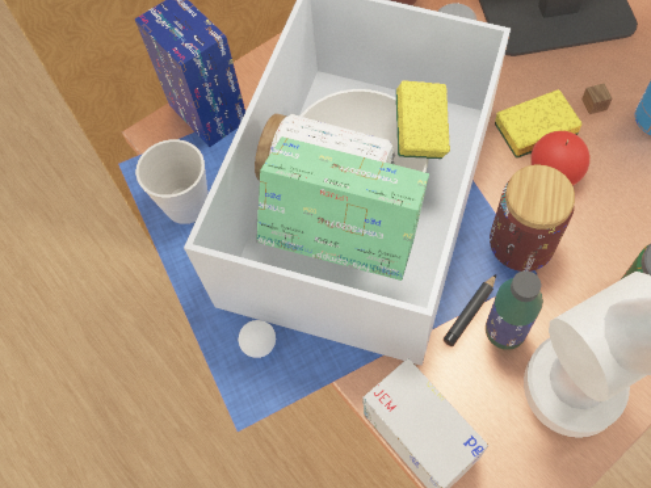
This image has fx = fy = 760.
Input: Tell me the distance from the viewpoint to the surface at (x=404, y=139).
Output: ~87.6cm
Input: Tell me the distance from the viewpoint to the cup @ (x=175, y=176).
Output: ~99.6cm
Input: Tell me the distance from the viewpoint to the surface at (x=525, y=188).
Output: ~84.3cm
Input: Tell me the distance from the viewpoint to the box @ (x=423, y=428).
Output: ~79.1cm
